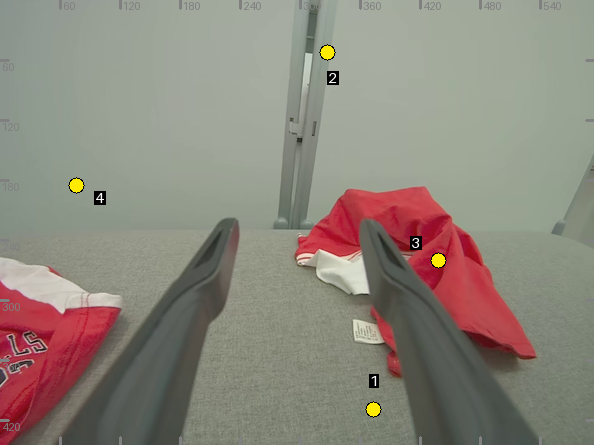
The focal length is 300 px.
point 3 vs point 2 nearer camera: Point 3.
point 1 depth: 23 centimetres.
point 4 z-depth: 66 centimetres.
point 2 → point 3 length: 54 centimetres.
